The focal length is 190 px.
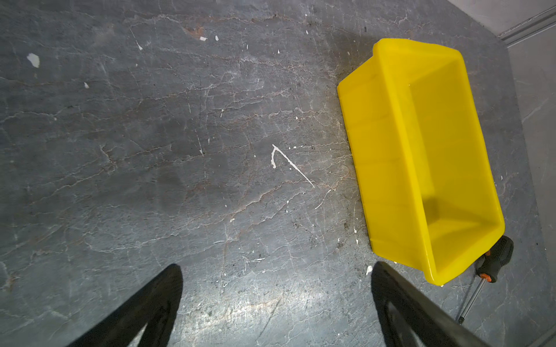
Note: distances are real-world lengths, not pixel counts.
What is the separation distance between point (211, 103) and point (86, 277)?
6.51 inches

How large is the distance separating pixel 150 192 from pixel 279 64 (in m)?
0.191

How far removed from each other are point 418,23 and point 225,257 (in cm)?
52.2

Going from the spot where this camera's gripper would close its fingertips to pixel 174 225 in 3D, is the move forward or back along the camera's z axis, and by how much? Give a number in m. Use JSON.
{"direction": "forward", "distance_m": 0.077}

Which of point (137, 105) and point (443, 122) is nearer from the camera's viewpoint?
point (137, 105)

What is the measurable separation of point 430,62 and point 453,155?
0.433 feet

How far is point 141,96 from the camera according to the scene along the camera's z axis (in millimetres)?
175

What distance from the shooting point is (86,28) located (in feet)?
0.542

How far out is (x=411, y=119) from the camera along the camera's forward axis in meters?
0.326

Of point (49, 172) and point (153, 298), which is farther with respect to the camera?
point (49, 172)

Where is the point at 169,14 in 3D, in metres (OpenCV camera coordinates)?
(-0.108, -0.142, 0.195)

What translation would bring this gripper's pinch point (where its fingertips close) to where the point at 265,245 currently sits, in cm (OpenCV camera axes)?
(-1.2, 2.6, 10.7)

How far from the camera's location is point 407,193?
0.650ft

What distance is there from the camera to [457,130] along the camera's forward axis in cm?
28.4

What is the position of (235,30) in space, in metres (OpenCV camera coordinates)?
(-0.048, -0.144, 0.222)

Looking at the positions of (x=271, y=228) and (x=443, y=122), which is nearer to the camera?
(x=271, y=228)

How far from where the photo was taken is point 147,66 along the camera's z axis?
180 mm

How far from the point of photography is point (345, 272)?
0.236 m

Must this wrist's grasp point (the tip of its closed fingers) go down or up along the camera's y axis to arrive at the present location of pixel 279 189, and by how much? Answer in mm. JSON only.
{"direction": "up", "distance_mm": 27}

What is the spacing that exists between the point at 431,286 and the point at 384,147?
23.5cm

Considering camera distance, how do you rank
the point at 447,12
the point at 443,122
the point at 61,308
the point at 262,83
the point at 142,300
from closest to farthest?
the point at 142,300, the point at 61,308, the point at 262,83, the point at 443,122, the point at 447,12

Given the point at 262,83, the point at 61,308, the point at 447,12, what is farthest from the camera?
the point at 447,12

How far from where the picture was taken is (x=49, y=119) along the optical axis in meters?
0.148

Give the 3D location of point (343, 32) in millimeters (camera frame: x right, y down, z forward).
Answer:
(99, -189, 294)

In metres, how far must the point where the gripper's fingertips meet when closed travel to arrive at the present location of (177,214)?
0.120

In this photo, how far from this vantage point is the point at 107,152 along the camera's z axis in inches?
6.29

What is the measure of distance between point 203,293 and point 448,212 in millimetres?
364
